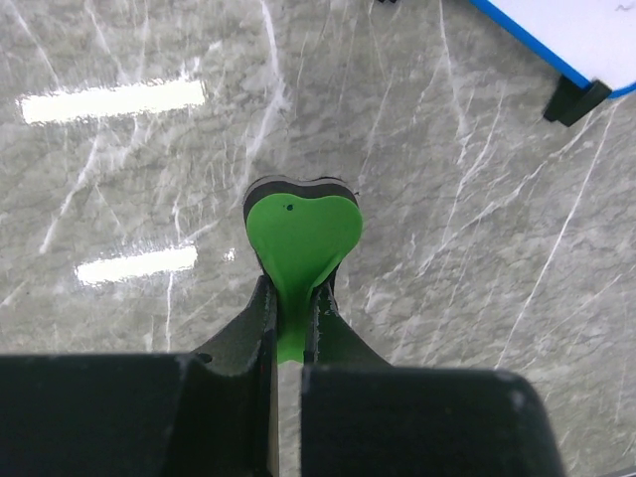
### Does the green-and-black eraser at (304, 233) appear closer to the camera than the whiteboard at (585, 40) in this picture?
Yes.

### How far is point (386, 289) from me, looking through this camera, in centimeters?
30.1 centimeters.

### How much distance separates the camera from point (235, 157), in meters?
0.245 meters.

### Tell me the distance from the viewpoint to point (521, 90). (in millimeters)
270 millimeters.

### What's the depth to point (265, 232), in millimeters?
120 millimeters.

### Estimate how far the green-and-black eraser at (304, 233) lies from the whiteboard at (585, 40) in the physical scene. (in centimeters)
24.0 centimeters.

